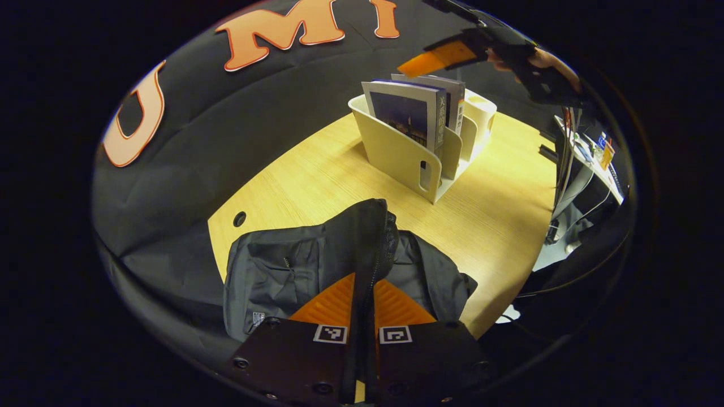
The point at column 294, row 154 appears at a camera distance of 0.58 m.
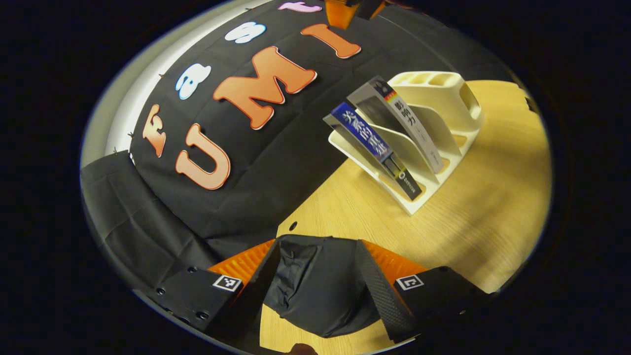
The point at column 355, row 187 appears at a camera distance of 0.53 m.
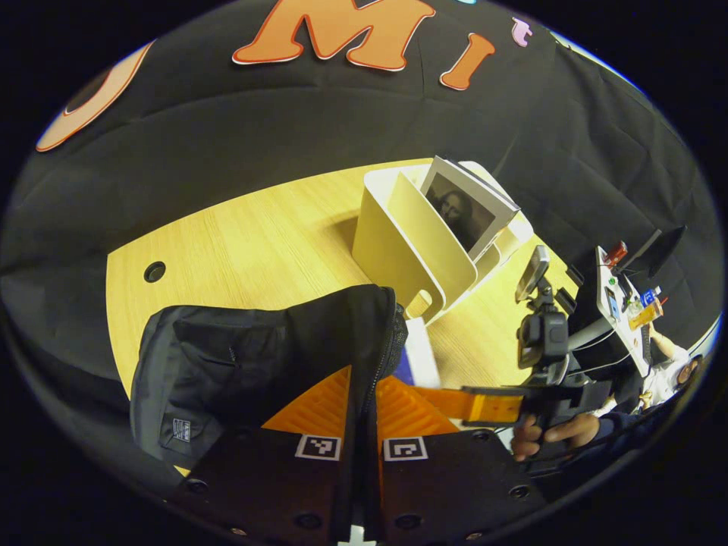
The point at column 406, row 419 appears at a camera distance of 0.08 m.
